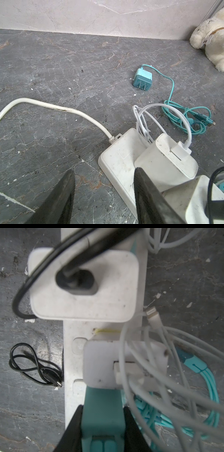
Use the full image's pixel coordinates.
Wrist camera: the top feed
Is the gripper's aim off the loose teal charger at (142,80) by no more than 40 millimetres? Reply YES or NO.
NO

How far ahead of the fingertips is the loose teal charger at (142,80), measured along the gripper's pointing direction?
Depth-wise, along the approach, the loose teal charger at (142,80) lies in front of the fingers by 0.234 metres.

